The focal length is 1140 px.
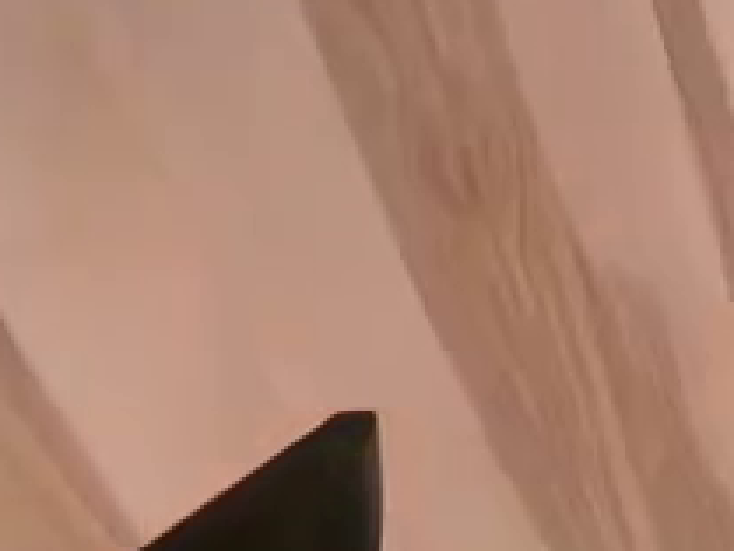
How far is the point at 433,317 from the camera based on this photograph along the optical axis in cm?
29.5

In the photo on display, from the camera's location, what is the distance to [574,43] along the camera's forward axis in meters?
0.289

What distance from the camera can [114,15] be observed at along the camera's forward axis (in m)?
0.243

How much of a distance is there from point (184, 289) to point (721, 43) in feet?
0.528

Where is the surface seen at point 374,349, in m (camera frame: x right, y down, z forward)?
(0.003, 0.019, 0.290)

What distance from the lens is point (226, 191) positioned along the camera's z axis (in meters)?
0.263

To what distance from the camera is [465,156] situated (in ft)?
0.935

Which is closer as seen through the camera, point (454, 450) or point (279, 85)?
point (279, 85)

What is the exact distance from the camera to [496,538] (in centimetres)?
32.5

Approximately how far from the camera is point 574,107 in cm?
29.4

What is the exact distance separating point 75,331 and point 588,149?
0.137m

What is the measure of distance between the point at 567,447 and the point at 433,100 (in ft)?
0.368

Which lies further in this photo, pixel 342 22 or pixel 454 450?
pixel 454 450

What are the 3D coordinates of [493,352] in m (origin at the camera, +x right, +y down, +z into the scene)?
(0.035, 0.021, 0.306)

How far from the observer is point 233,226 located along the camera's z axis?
0.873ft

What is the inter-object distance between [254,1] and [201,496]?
0.389 feet

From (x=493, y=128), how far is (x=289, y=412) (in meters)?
0.087

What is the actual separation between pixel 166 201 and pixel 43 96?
1.35 inches

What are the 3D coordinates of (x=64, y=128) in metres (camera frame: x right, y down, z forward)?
(-0.062, -0.031, 0.245)

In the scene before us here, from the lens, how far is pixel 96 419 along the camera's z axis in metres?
0.266
